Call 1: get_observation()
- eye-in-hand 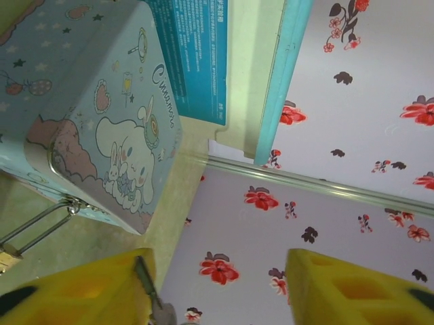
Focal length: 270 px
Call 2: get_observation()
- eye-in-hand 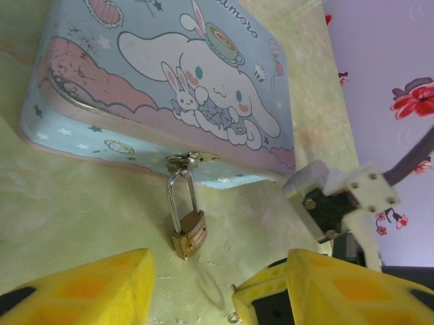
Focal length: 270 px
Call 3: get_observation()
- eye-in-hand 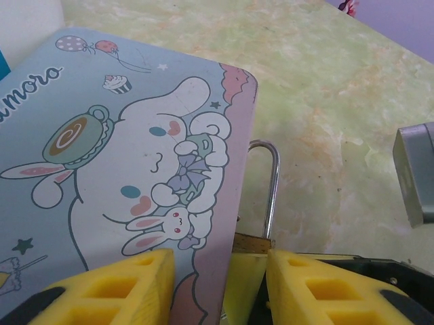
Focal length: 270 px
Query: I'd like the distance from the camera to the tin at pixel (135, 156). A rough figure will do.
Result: 125 millimetres.
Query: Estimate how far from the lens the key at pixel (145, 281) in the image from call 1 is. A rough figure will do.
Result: 82 millimetres.
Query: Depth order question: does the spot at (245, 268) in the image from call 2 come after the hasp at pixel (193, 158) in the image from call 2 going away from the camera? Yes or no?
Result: Yes.
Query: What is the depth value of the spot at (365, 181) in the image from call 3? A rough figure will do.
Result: 241 millimetres.
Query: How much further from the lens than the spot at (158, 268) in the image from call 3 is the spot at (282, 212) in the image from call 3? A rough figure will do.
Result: 132 millimetres.
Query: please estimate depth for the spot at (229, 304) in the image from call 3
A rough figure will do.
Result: 113 millimetres.
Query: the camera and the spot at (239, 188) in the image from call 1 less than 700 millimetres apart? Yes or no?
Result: No.
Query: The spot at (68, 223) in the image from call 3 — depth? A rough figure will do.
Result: 103 millimetres.
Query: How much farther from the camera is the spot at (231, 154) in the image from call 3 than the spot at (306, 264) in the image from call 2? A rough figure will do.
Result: 55 millimetres.
